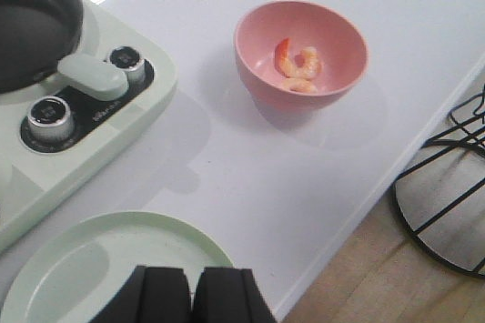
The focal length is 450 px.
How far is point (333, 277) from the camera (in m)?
1.28
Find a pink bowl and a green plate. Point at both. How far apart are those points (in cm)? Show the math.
Pink bowl: at (312, 25), depth ≈ 48.6 cm
Green plate: at (71, 277), depth ≈ 35.9 cm
Difference across the image ≈ 33.8 cm
Depth difference = 48.6 − 35.9 = 12.7 cm
Straight-line distance = √(difference across the image² + depth difference²) = √(33.8² + 12.7²) = 36.1 cm
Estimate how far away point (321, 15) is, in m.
0.48
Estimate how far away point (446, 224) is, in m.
1.40
